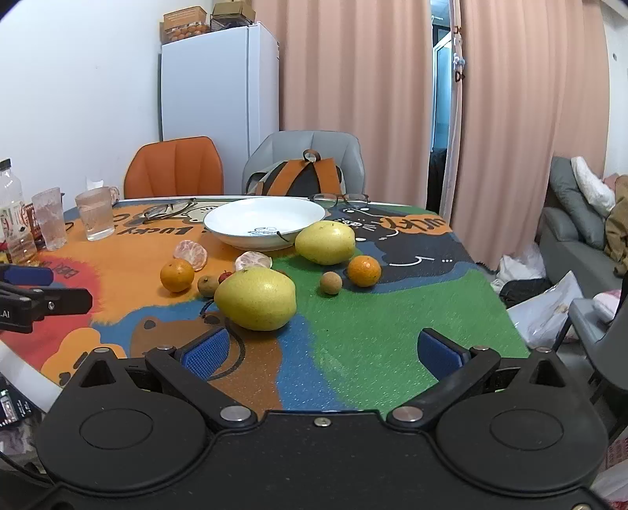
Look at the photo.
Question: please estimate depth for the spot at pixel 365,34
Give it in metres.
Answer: 1.330 m.

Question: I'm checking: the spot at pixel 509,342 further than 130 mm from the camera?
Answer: Yes.

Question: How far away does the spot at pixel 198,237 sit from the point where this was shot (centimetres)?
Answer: 49.0 cm.

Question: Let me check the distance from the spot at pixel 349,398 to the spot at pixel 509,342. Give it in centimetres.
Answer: 18.3 cm.

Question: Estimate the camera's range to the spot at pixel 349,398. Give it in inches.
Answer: 8.2 in.

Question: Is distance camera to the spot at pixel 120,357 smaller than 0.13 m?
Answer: No.

